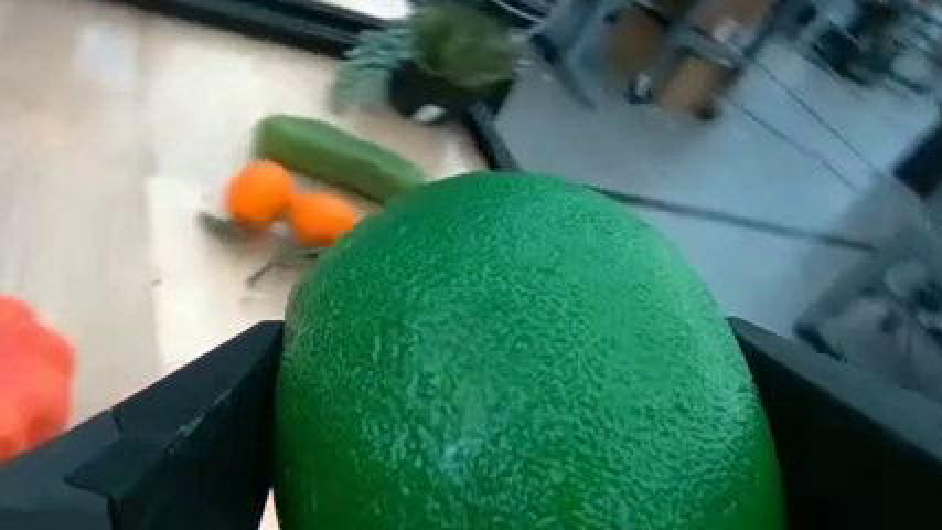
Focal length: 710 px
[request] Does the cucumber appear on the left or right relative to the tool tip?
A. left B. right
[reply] A. left
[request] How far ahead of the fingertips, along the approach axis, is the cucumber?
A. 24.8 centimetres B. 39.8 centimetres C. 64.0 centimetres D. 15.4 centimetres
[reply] B. 39.8 centimetres
